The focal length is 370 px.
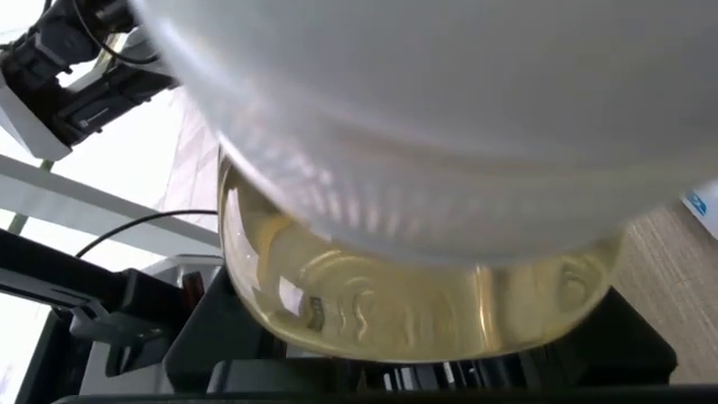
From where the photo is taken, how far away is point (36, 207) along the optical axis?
140.1 centimetres

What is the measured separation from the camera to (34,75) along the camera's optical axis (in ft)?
1.515

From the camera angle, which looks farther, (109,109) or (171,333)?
(109,109)

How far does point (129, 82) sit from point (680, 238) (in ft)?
1.953

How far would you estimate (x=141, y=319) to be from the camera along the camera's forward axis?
30.6 centimetres

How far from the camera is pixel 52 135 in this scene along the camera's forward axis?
20.31 inches

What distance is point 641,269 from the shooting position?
256 mm

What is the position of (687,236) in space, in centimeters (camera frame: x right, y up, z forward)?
(22.3, -2.3, 24.6)

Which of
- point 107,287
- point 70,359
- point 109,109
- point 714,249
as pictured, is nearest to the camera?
point 714,249

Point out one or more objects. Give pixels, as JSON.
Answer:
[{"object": "bottle", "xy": [415, 303]}]

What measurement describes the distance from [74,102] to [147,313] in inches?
14.12

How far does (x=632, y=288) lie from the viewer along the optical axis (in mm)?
255

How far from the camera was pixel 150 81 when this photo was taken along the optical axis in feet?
1.575

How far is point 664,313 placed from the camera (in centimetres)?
23.8

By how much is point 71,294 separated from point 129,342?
0.286ft

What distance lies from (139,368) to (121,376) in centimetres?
2.3

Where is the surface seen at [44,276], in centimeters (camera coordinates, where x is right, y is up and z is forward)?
(-21.8, -5.2, 25.3)

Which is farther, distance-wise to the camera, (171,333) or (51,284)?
(171,333)
